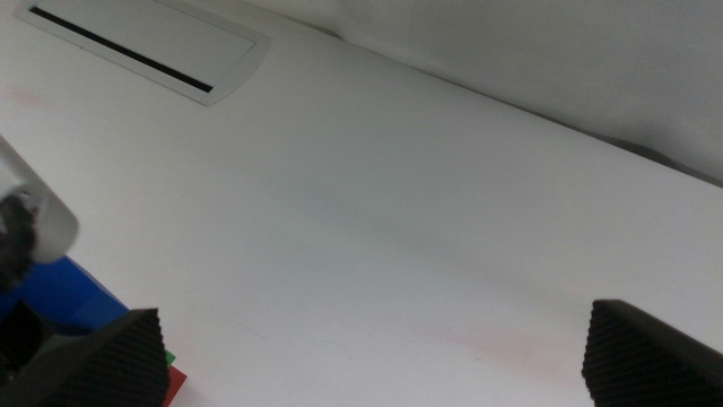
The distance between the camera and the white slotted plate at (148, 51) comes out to 63 cm.
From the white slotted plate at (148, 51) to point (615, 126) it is 55 cm.
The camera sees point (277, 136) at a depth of 56 cm.
